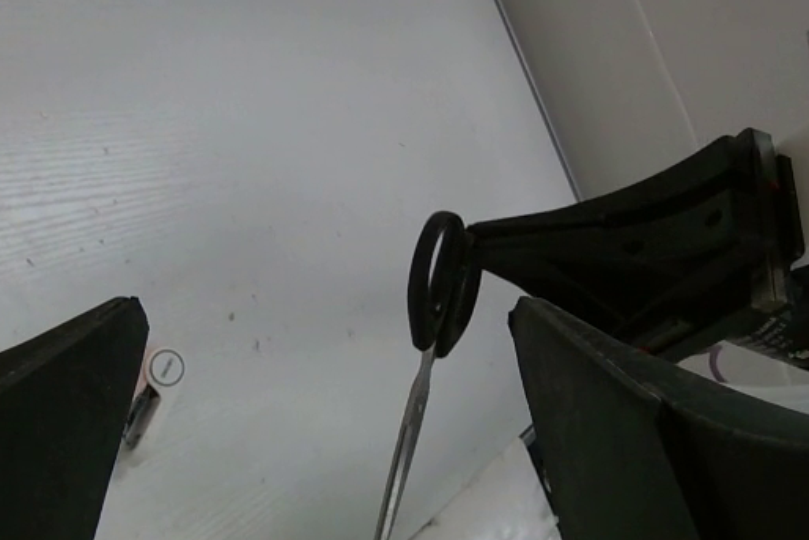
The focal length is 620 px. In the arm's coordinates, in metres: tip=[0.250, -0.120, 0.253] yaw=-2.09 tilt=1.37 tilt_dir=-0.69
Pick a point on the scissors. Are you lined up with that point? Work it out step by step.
Scissors: pixel (444, 281)
Spot straight below the gripper: (37, 422)
Error right in the image: about 0.108 m
Error up in the image: about 0.049 m
Image right, in the arm's axes = (cos(yaw), sin(yaw)) = (cos(-2.09), sin(-2.09)) = (-0.496, -0.868)
Image up, in the arm's axes = (-sin(yaw), cos(yaw)) = (0.868, -0.496)
Move = error right * image right + error up * image up = 0.108 * (-0.496, -0.868) + 0.049 * (0.868, -0.496) = (-0.011, -0.118) m
Goal = tip + move = (0.250, -0.120) + (-0.011, -0.118) = (0.239, -0.238) m
Length of the move = sqrt((-0.011)^2 + (-0.118)^2) = 0.119 m
Lined up (within 0.02 m)? 0.119 >= 0.02, so no
